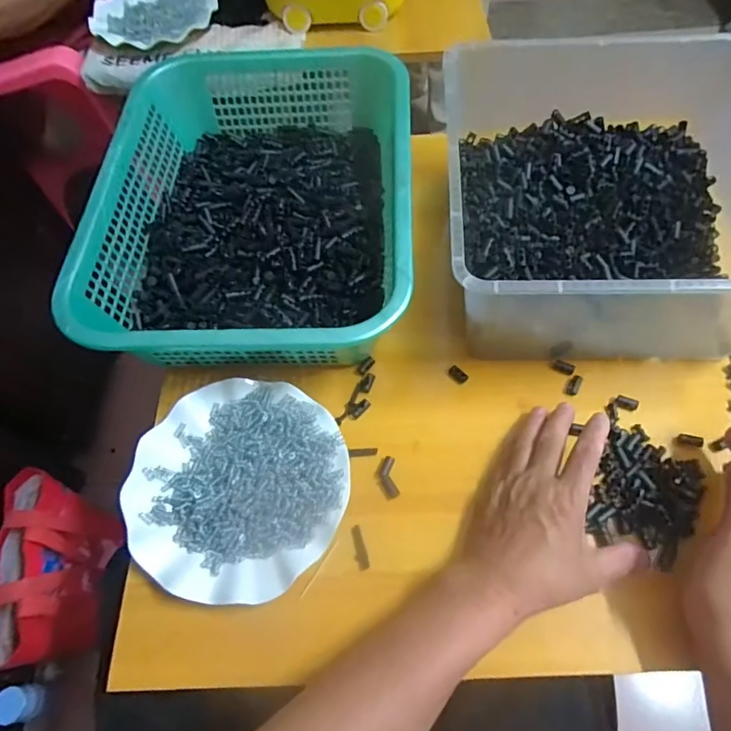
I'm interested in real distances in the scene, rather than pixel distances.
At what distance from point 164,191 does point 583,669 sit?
0.608 meters

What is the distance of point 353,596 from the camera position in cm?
40.0

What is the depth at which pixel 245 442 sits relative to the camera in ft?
1.458

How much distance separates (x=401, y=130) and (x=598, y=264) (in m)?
0.233

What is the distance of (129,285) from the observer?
1.672 feet

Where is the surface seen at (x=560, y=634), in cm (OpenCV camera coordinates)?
(15.0, 20.7, 38.7)

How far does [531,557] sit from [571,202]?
339 millimetres

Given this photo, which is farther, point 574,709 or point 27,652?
point 27,652

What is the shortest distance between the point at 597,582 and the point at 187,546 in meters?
0.314

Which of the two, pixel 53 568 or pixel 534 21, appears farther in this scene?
pixel 534 21

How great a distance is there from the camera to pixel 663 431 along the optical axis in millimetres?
441

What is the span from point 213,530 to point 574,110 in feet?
1.778

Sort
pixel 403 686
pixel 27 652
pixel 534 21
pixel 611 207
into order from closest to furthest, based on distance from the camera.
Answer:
pixel 403 686, pixel 611 207, pixel 27 652, pixel 534 21

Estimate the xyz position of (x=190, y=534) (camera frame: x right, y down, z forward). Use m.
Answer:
(-0.140, 0.136, 0.411)

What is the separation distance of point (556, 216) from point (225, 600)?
17.39 inches

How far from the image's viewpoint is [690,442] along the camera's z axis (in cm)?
43.4

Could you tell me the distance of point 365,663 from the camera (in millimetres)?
324

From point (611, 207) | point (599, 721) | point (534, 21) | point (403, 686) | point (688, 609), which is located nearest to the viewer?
point (403, 686)

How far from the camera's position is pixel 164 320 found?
0.487 metres

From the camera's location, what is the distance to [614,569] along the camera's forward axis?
1.209 ft

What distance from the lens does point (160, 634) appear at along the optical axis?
1.286 feet

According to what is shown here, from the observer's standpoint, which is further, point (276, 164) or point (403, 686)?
point (276, 164)

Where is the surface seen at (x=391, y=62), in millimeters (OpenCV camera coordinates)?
(28, -324, 554)
